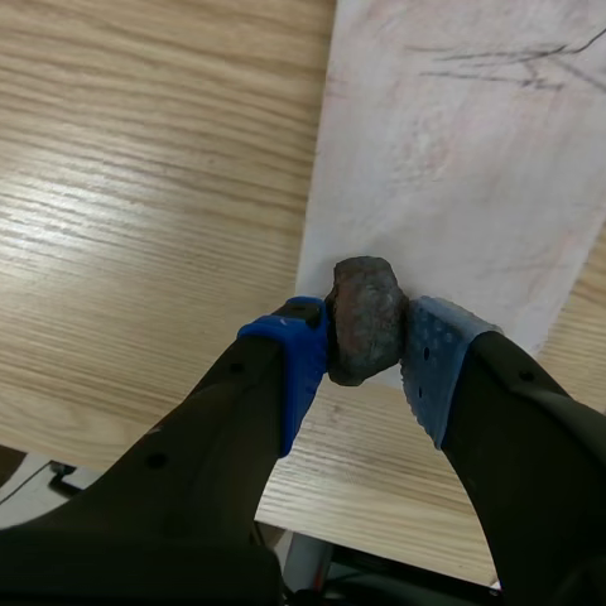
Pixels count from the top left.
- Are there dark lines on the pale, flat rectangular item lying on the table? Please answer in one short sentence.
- Yes, there are dark lines on the pale rectangular item.
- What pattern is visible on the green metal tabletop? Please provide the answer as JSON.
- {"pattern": "wood grain", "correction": "The tabletop is not green metal; it has a light brown wood-grain surface."}
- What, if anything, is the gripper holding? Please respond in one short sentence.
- The gripper is holding a dark, rough, stone-like object.
- Width of the dark mineral at x=365, y=316 please.
- The span of the dark mineral at x=365, y=316 from edge to edge is 0.019 metres.
